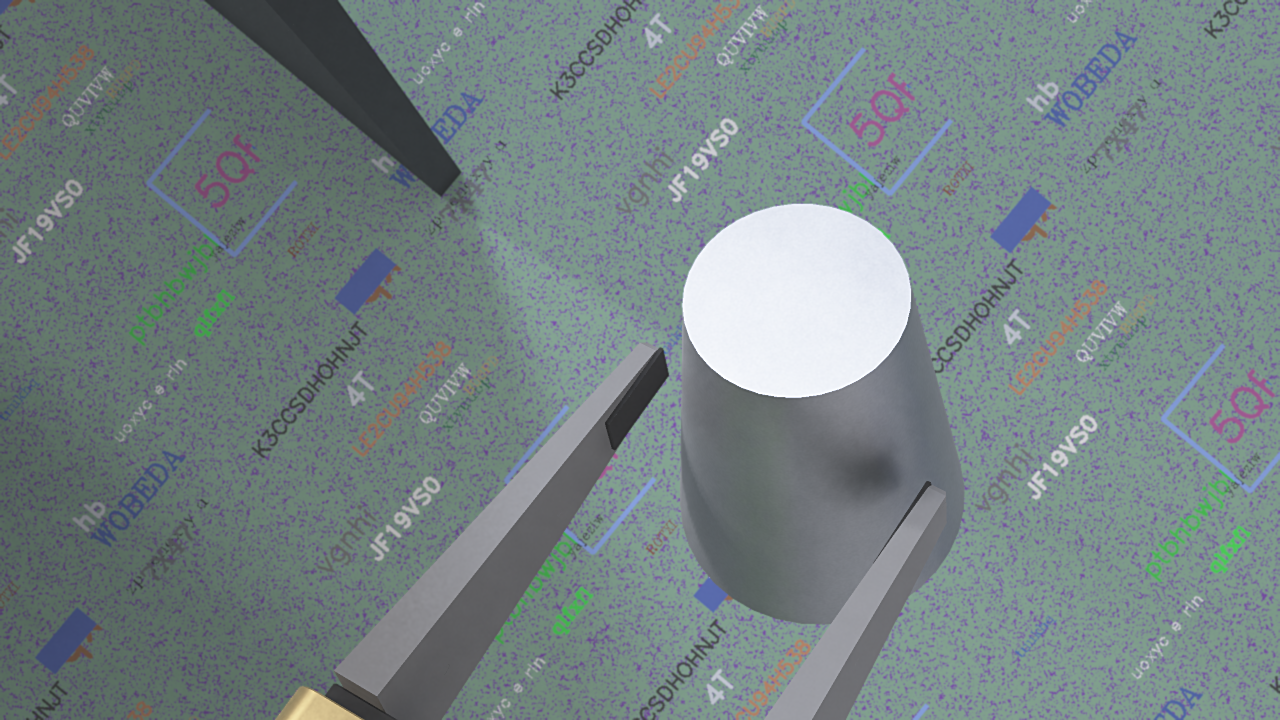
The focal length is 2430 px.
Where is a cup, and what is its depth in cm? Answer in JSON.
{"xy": [806, 411], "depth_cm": 54.4}
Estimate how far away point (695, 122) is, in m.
1.49
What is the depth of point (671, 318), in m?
1.49
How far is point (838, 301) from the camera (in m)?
0.55
